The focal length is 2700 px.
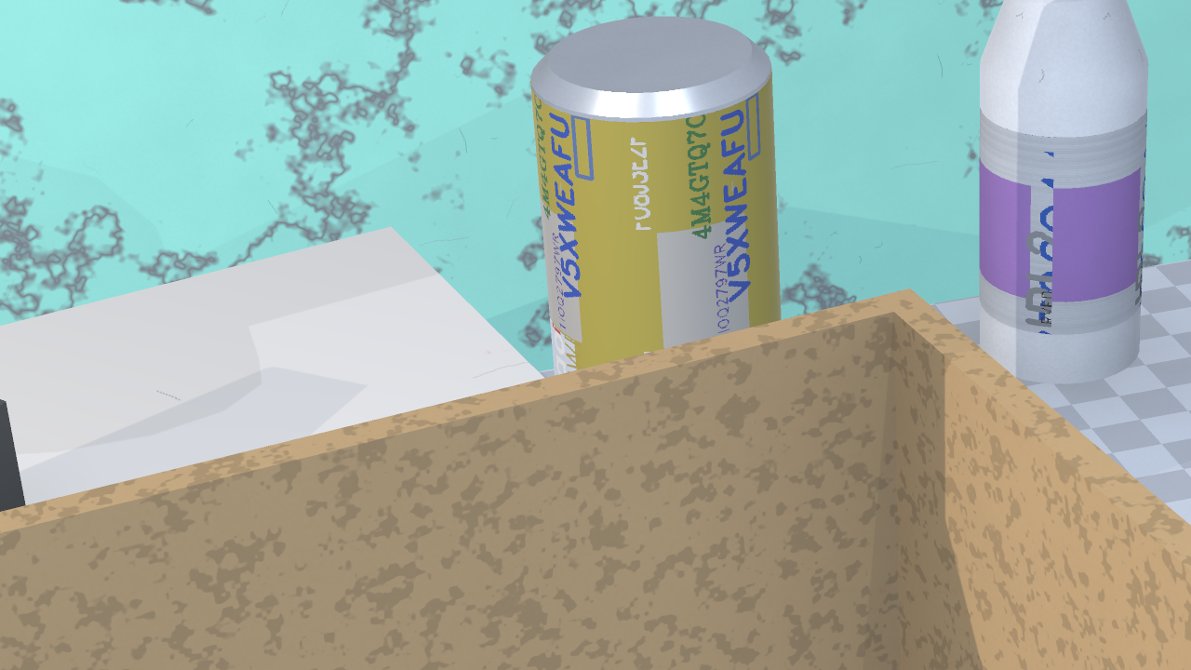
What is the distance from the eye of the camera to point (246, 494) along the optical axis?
14.50 inches

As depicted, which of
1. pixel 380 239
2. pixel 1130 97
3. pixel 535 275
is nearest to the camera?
pixel 1130 97

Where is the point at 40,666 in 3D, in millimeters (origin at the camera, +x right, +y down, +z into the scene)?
(-76, 45, 367)

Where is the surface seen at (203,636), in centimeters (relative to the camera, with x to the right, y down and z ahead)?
(-5.5, 4.2, 37.5)

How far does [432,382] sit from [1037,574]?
0.39 m

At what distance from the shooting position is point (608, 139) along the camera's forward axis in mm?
573

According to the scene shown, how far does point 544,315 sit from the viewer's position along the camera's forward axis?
965mm

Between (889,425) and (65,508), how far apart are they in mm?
123

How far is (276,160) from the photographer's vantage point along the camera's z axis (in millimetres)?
914

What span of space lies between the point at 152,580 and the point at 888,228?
2.102 feet

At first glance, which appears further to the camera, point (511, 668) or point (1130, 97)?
point (1130, 97)

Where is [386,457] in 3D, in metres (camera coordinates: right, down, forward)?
(-0.029, 0.017, 0.374)

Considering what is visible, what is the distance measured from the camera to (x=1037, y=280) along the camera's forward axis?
0.71 meters

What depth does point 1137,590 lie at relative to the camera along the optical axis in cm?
34.5

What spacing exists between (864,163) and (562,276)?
1.267 feet

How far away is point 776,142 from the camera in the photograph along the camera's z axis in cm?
95.6

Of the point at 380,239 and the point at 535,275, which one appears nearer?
the point at 380,239

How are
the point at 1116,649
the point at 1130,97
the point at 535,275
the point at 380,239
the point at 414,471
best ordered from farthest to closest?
the point at 535,275
the point at 380,239
the point at 1130,97
the point at 414,471
the point at 1116,649

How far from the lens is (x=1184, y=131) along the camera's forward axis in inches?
39.15

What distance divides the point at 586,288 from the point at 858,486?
194mm

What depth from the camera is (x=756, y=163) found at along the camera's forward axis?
586 mm

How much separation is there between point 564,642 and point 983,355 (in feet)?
0.25

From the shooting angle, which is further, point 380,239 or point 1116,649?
point 380,239
